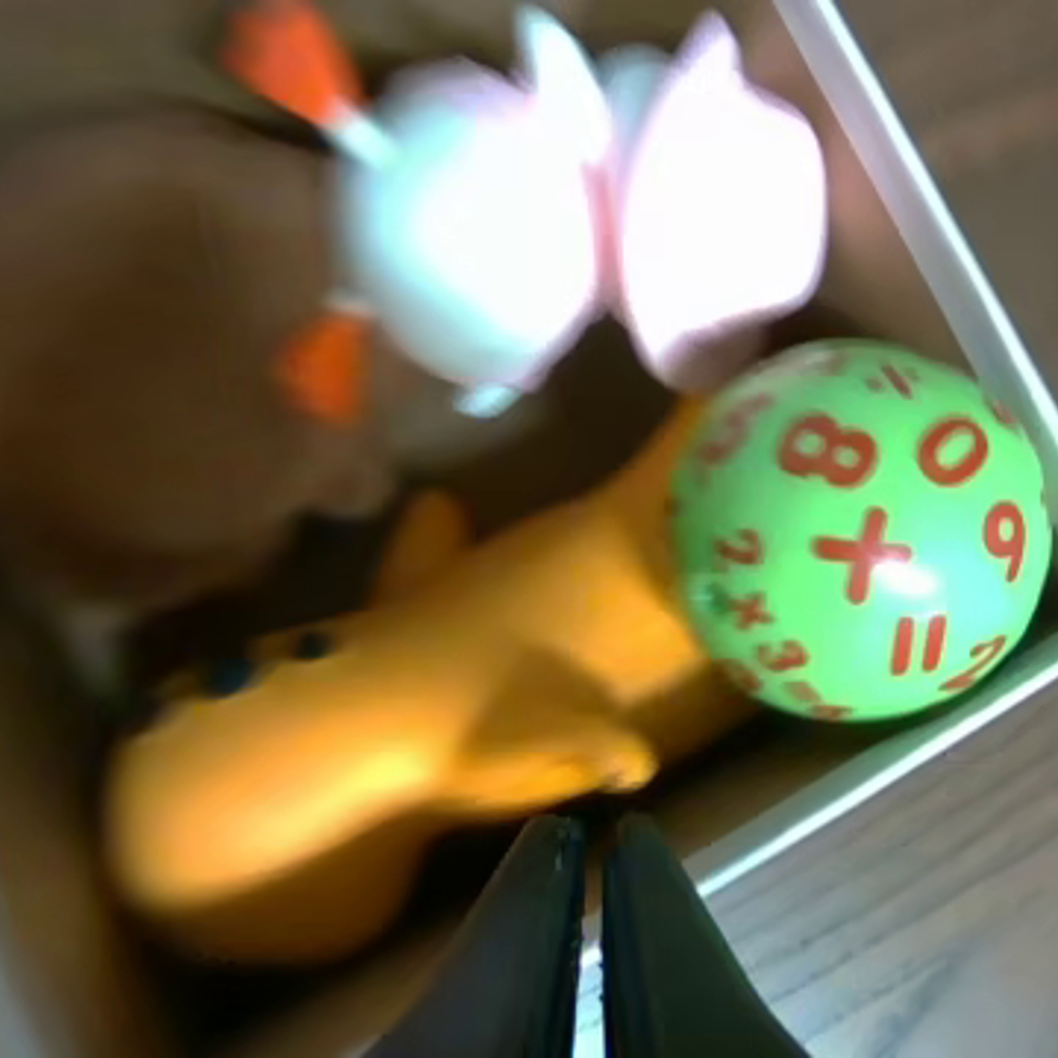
To bring the green ball to the middle of the view, should the image content be dragged left or right? -> Left.
If a person described the green ball as being to the left of the pink toy at (574, 192) here, did they get it right? -> No.
